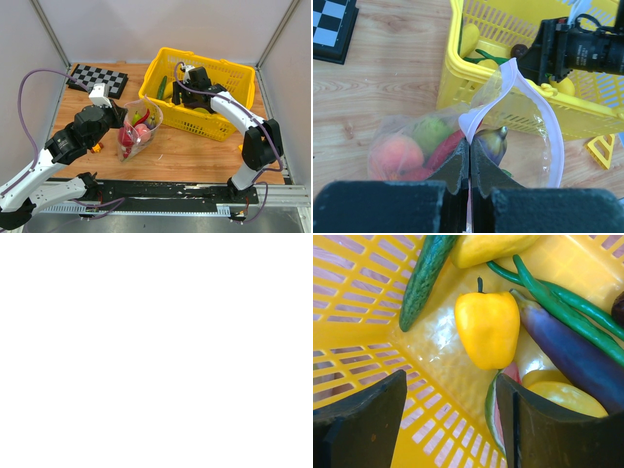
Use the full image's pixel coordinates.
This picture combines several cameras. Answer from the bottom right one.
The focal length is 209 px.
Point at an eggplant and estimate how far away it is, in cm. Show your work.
Pixel: (581, 356)
Opposite edges: (569, 380), (597, 347)
Span in the image = sqrt((597 - 569)**2 + (380 - 347)**2) = 43 px
Physical span ~ 4.4 cm
Distance = focal length * physical span / span in the image = 209 * 4.4 / 43 = 21.4 cm
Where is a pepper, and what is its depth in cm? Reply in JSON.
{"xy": [487, 327], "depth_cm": 20.9}
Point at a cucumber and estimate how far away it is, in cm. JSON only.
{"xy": [423, 277], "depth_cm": 22.9}
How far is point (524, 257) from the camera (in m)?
0.252
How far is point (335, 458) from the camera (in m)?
0.066
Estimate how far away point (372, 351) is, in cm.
25.4
